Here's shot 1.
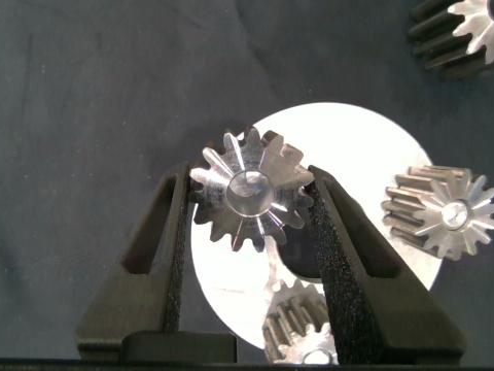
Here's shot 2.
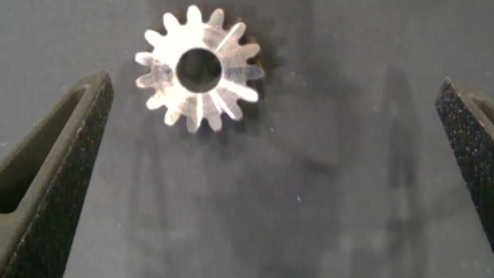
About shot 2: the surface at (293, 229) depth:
197 mm
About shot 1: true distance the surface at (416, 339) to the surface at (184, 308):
139 mm
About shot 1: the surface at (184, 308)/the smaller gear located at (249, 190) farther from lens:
the surface at (184, 308)
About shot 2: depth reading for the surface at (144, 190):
188 mm
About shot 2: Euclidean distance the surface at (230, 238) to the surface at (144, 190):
44 mm
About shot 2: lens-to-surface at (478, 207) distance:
106 mm
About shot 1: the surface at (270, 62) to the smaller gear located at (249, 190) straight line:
90 mm
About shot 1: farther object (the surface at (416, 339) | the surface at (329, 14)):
the surface at (329, 14)
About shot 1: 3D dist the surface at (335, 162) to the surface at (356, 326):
111 mm
